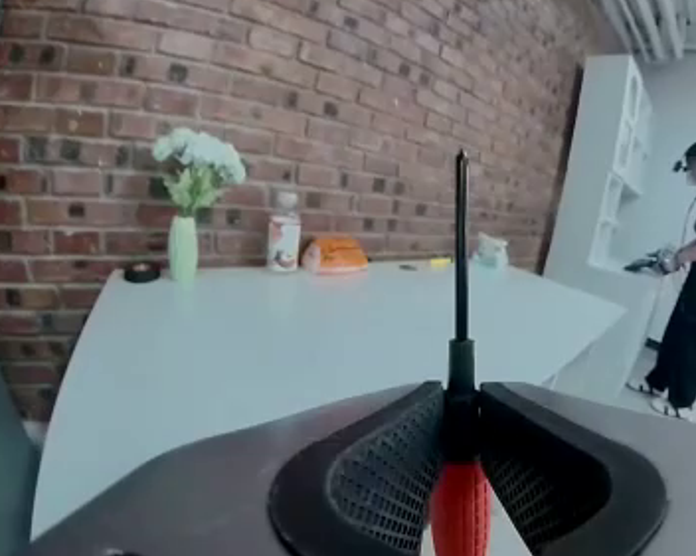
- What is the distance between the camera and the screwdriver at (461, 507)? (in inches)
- About 3.8 in.
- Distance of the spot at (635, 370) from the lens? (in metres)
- About 1.389 m.
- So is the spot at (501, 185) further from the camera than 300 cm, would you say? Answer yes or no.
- No.
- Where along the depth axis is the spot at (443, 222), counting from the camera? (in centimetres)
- About 101.3 cm.
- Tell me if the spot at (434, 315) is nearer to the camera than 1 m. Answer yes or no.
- Yes.
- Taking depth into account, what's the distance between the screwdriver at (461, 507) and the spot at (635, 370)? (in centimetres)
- About 231.4 cm.
